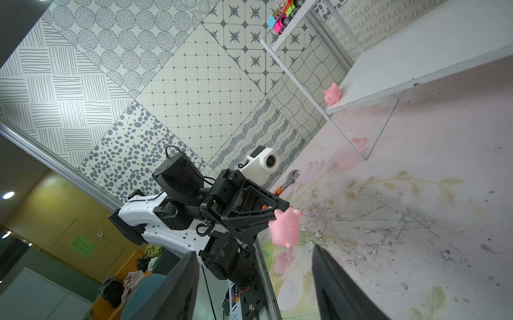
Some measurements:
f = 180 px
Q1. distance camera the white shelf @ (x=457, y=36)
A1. about 23.1 cm

